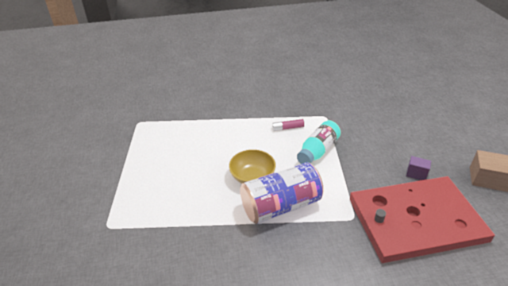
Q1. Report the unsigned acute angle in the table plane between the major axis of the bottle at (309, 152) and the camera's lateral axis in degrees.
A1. 54

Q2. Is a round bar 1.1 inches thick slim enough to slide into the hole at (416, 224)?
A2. nope

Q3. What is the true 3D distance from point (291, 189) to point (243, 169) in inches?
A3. 5.4

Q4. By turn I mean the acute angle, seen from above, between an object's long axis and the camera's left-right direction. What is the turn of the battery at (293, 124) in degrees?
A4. 11

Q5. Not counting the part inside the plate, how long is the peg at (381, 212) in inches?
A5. 0.6

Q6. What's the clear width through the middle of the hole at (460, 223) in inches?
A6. 0.7

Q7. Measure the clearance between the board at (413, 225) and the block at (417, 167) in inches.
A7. 0.4

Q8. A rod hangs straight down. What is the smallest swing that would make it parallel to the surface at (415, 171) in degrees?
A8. 0

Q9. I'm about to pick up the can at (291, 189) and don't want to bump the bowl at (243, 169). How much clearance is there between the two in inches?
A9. 0.3

